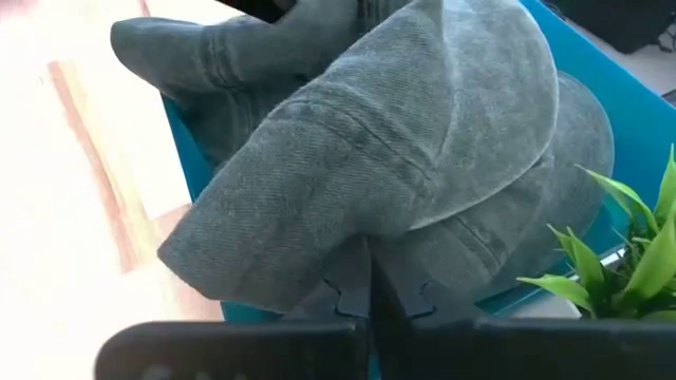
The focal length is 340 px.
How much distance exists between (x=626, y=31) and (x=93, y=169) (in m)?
2.356

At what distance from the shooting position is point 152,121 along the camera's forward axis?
0.249m

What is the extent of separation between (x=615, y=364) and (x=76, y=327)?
21.9 centimetres

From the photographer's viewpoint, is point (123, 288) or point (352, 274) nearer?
point (352, 274)

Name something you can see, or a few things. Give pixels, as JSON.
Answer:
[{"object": "crown", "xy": [549, 170]}, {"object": "small green potted plant", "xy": [623, 253]}]

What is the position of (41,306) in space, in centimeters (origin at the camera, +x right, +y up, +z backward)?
(-15.4, -6.1, -17.8)

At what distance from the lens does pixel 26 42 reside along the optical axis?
0.285 m

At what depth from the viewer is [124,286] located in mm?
186

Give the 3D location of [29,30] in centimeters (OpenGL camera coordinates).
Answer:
(-26.4, 13.9, -29.3)

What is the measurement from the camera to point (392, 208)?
0.098 m

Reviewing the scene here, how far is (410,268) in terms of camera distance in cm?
8.1

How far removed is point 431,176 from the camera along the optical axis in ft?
0.334

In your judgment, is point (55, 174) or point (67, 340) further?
point (55, 174)

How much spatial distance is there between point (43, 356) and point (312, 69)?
0.190 m

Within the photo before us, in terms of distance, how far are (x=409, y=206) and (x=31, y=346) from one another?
0.199 meters

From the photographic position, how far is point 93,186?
0.218 m

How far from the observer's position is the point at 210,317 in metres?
0.180

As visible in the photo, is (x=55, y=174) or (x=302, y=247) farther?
(x=55, y=174)
